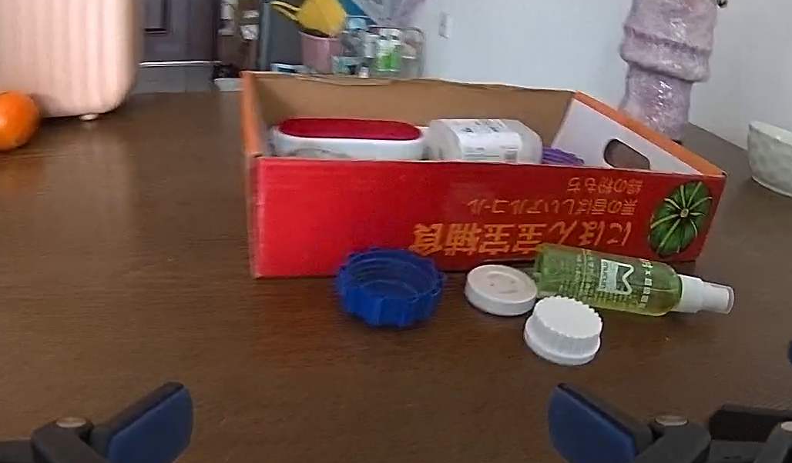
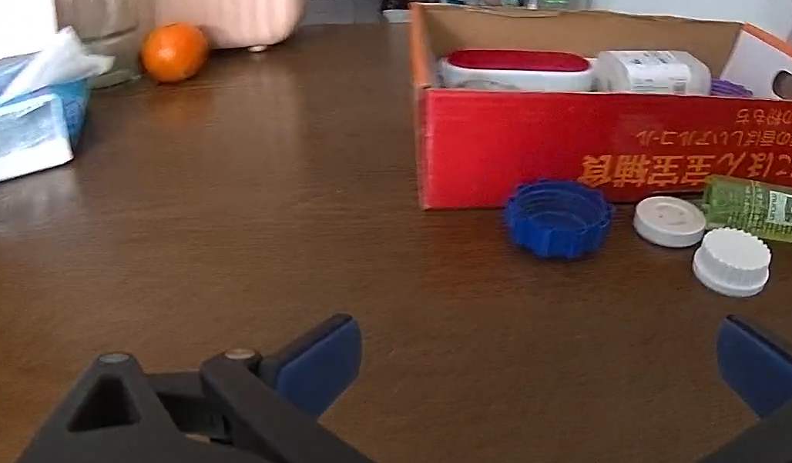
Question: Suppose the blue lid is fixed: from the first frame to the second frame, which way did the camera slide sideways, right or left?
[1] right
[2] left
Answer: [2] left

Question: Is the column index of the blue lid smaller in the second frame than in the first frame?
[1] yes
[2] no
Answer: [2] no

